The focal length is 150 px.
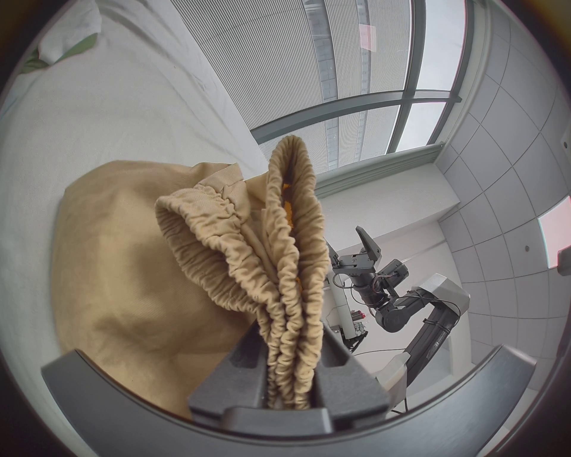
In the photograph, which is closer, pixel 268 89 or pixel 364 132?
pixel 268 89

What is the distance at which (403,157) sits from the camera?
5.261 ft

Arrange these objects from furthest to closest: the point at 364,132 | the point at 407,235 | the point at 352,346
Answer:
the point at 407,235 > the point at 352,346 > the point at 364,132

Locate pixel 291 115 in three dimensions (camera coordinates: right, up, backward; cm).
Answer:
(5.3, 96.3, -113.5)

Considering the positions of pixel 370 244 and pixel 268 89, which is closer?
pixel 370 244

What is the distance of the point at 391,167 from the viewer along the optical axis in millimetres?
1731

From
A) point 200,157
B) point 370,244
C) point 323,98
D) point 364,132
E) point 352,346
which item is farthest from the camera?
point 352,346

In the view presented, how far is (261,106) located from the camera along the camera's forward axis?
1019 millimetres

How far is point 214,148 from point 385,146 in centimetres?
211.6

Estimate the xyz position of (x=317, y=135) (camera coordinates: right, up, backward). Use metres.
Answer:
(0.310, 0.889, -1.312)

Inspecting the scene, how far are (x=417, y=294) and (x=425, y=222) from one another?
2542 millimetres

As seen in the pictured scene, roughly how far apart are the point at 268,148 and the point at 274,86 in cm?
53.6

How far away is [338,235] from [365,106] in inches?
57.14

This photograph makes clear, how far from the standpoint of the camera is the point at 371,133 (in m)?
1.398

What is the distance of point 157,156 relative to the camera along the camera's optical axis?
0.620ft

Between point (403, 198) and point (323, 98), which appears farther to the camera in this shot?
point (403, 198)

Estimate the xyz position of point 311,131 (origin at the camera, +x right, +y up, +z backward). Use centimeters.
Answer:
(24.8, 89.4, -126.5)

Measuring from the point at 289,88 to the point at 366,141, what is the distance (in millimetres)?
1075

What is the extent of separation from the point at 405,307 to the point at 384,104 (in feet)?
5.402

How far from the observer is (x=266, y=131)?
3.791 feet

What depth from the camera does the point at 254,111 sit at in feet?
3.426

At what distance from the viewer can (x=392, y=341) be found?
1843mm

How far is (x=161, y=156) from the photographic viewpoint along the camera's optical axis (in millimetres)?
198
